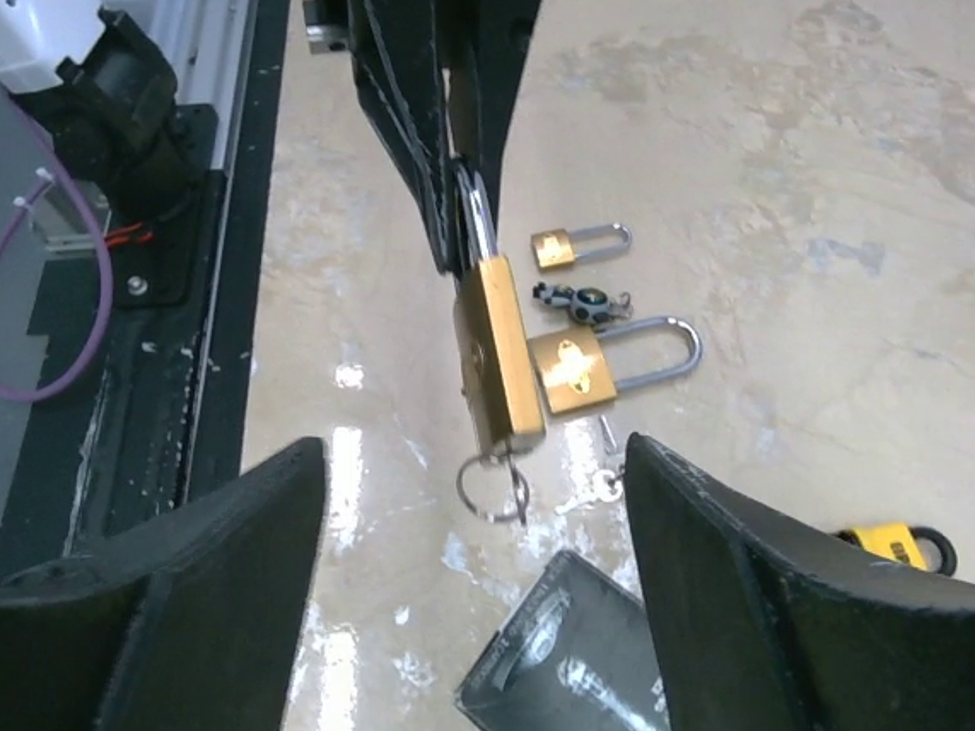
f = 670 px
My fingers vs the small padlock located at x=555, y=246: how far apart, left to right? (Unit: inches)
2.2 in right.
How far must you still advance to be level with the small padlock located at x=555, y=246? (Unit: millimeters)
Roughly 302 mm.
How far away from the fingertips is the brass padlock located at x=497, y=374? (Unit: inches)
Roughly 1.3 in.
